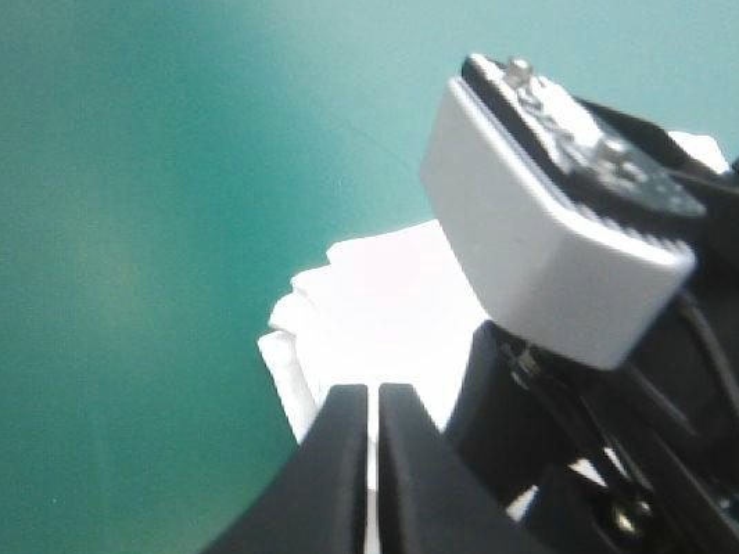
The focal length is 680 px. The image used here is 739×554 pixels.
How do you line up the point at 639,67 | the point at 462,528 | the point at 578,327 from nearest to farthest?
the point at 462,528 → the point at 578,327 → the point at 639,67

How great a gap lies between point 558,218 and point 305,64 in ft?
1.26

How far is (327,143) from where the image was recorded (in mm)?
451

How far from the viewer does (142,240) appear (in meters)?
0.46

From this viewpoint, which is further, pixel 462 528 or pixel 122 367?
pixel 122 367

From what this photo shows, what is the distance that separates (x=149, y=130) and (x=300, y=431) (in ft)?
0.78

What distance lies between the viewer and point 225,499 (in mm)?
397

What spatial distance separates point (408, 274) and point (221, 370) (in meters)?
0.13

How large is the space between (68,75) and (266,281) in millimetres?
233

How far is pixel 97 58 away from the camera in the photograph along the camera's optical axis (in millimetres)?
506

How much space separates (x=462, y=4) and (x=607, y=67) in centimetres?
10.7

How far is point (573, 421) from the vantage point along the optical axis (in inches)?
6.60

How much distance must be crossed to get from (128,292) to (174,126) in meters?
0.12

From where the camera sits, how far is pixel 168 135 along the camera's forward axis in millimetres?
475

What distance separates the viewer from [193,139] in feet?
1.54

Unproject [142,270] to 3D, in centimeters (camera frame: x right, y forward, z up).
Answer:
(-14.8, 44.8, 0.4)

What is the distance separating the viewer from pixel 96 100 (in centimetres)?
49.5

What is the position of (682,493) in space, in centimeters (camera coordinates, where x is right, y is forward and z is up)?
(6.5, 14.5, -4.5)

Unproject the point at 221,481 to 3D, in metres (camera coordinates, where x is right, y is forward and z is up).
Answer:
(-0.085, 0.400, -0.117)

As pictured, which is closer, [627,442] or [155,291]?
[627,442]

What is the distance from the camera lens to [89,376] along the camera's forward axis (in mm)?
433

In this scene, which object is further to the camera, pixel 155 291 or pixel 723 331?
pixel 155 291

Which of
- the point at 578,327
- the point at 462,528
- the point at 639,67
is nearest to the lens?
the point at 462,528
